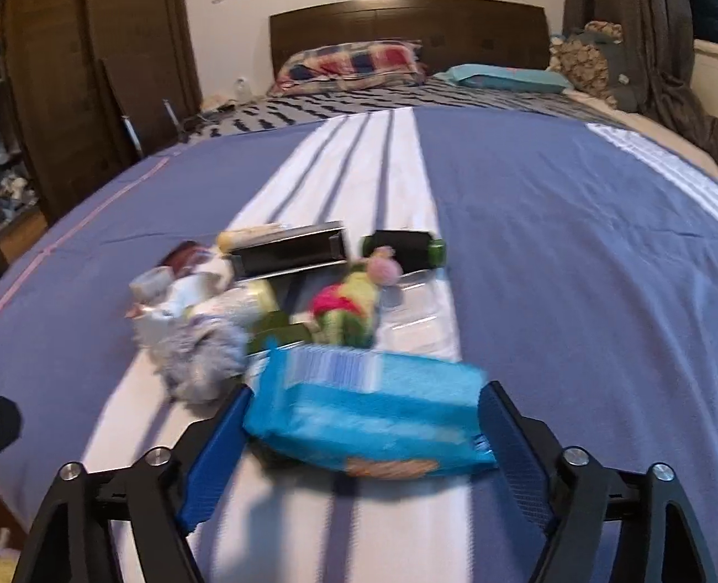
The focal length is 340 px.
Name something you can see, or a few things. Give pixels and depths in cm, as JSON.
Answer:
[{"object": "blue wipes packet", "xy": [365, 418], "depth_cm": 10.7}]

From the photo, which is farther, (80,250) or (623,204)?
(80,250)

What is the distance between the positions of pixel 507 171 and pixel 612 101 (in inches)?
47.13

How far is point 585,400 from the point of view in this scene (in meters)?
0.12

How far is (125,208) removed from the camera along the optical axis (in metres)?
0.45

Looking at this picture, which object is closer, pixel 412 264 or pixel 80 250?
pixel 412 264

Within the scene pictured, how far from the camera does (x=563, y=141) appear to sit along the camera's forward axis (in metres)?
0.48

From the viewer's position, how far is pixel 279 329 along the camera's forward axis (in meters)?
0.16

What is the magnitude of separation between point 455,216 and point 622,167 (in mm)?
389

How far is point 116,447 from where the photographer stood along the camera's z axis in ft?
0.45

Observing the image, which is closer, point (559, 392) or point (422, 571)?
point (422, 571)

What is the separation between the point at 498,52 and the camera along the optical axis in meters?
1.31

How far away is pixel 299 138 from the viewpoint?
604 millimetres

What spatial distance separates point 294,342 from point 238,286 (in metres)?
0.06

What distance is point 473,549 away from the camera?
8.9 centimetres

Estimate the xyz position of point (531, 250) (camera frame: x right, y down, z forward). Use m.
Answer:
(0.124, -0.030, 0.221)

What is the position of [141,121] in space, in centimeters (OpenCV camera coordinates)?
(-103.0, -81.5, 122.5)

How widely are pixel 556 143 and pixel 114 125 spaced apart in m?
1.68
